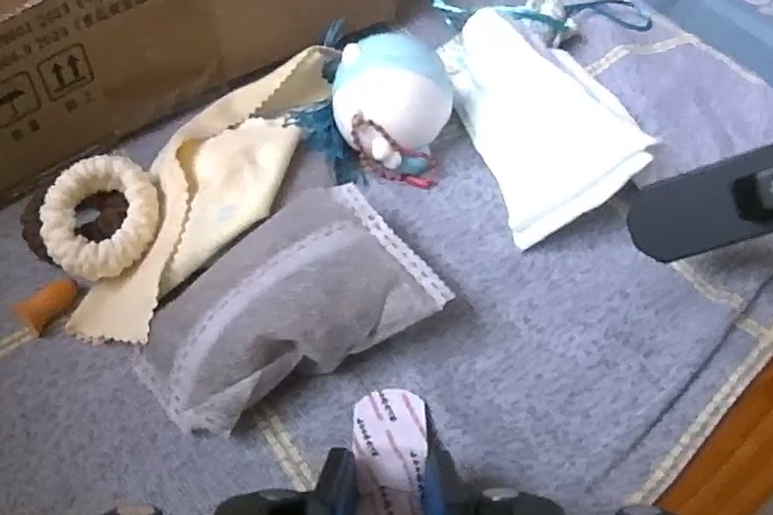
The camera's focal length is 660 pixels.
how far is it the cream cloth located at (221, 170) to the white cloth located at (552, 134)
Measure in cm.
11.7 centimeters
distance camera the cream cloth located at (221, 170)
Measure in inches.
8.6 inches
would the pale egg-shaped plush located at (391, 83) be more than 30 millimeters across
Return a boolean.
true
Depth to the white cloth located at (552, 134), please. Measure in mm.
223 millimeters
